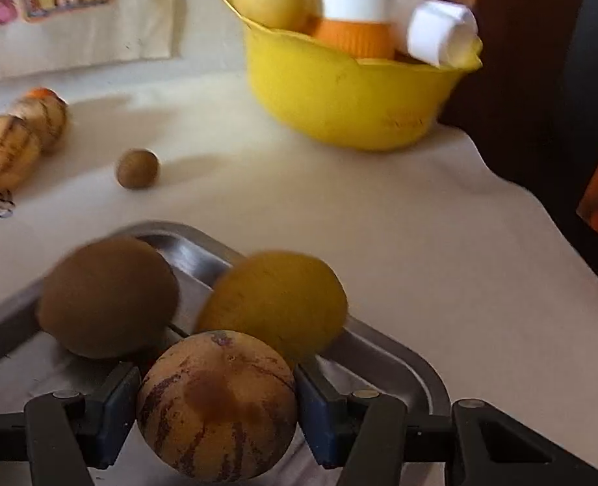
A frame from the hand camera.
**For this image, is the camera closer to the spot at pixel x=427, y=33 or not, when compared with the striped melon-like fruit at x=218, y=408?**
Nope

**At what distance from the camera does the yellow bowl at x=348, y=95 appear? Answer in a sentence.**
The camera is separated from the yellow bowl at x=348, y=95 by 33.2 cm.

**How far does the brown fruit at x=107, y=307 lie from the point of view of this shot? Answer in a sentence.**
The camera sees the brown fruit at x=107, y=307 at a depth of 19.0 cm.

**I'd like to know which is nearer the camera: the yellow fruit at x=276, y=304 or the white-clothed table at x=439, y=232. Answer in a sentence.**
Depth-wise, of the yellow fruit at x=276, y=304 and the white-clothed table at x=439, y=232, the nearer is the yellow fruit.

**Find the distance between the spot at pixel x=67, y=165 and the yellow fruit at x=276, y=304. Answer in a sentence.**
The 3D distance between the spot at pixel x=67, y=165 and the yellow fruit at x=276, y=304 comes to 21.6 cm.

